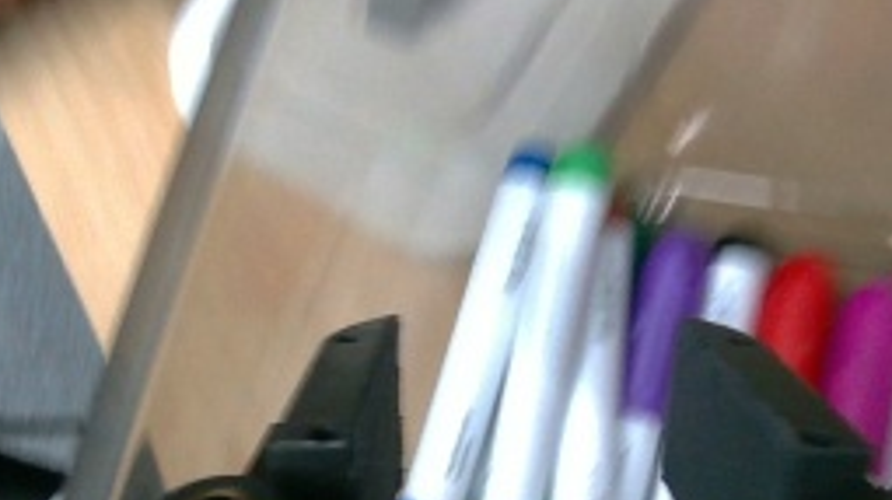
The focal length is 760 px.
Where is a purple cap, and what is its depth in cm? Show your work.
Position in the image: (669, 288)
Edges: (643, 410), (683, 233)
Size in pixels = √((683 − 643)² + (410 − 233)²) = 181 px
Physical size ≈ 4.6 cm
Distance = focal length × physical size ÷ size in pixels = 760 × 4.6 ÷ 181 = 19.3 cm
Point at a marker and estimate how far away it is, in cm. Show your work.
Position in the image: (459, 417)
Edges: (426, 422), (483, 440)
Size in pixels = √((483 − 426)² + (440 − 422)²) = 60 px
Physical size ≈ 1.4 cm
Distance = focal length × physical size ÷ size in pixels = 760 × 1.4 ÷ 60 = 17.7 cm
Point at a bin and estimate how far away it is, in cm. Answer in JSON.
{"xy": [872, 68], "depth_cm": 20.7}
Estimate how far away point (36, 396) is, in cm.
113.7
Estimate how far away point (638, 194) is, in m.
0.22
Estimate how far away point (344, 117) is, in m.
0.26
